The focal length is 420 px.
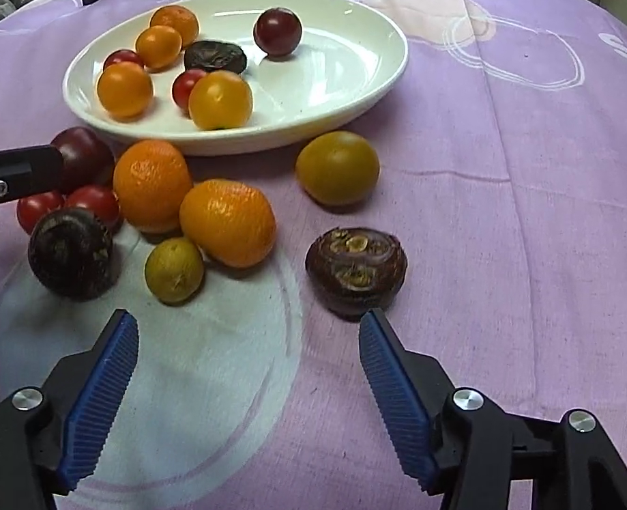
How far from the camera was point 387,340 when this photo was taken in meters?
0.106

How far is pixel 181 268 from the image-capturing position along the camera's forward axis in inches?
6.55

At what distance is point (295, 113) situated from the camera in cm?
25.4

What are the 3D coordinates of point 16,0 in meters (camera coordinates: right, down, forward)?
(-1.090, -0.944, 1.066)

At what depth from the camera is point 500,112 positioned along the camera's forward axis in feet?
0.898

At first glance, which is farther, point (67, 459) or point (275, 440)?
point (275, 440)

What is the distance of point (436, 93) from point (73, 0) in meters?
0.527

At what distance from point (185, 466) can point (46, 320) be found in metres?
0.096

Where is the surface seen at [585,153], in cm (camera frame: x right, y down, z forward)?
(19.7, -6.4, 24.8)

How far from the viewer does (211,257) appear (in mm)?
193

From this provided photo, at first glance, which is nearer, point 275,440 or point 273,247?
point 275,440

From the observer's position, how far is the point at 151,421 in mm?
144

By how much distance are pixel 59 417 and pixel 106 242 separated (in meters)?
0.118

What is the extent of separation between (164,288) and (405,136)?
17.4 centimetres

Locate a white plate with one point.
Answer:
(371, 72)

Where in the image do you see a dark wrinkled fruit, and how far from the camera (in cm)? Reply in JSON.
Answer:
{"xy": [215, 57], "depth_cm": 26.2}

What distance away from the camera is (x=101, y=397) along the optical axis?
0.082 meters

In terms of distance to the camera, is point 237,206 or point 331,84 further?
point 331,84

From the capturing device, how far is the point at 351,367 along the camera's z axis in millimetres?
163
